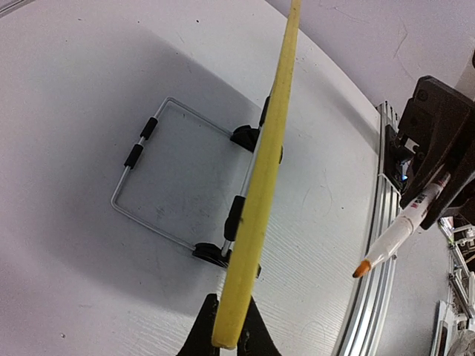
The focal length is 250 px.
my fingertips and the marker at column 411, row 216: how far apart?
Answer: roughly 8 cm
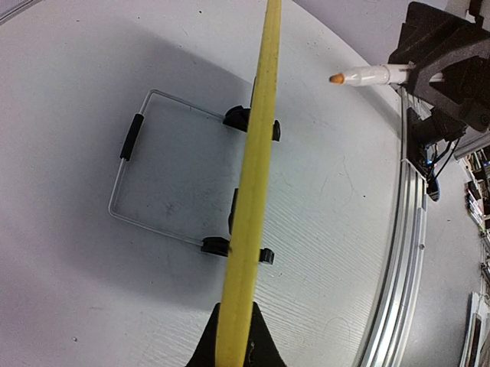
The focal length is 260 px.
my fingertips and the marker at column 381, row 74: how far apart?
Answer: roughly 12 cm
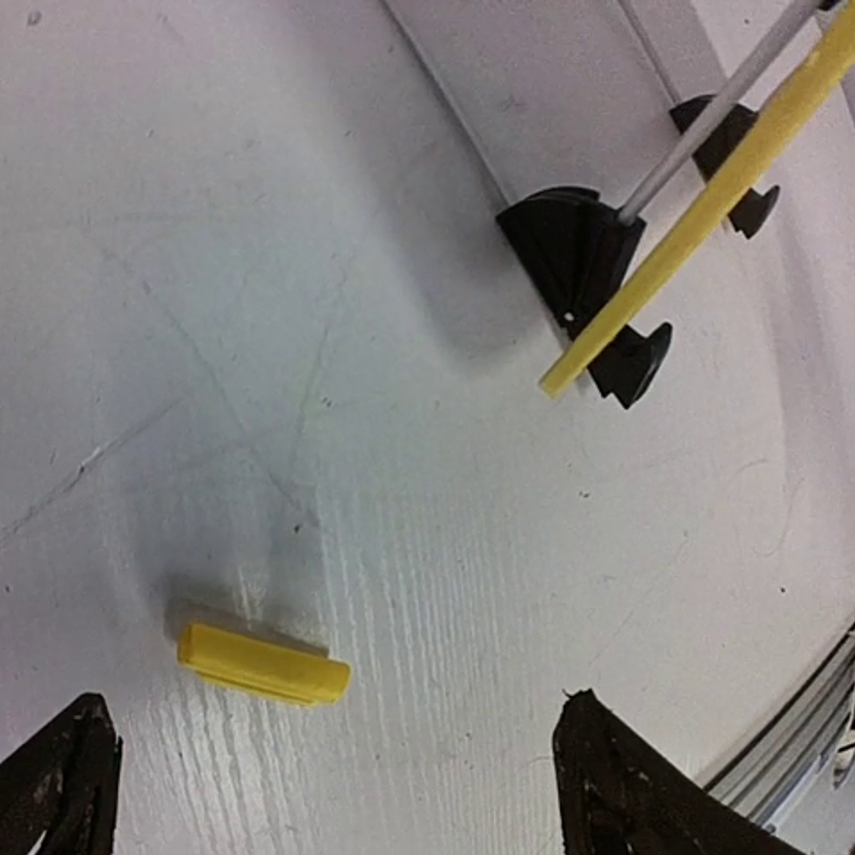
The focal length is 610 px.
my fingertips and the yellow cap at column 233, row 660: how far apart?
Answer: roughly 5 cm
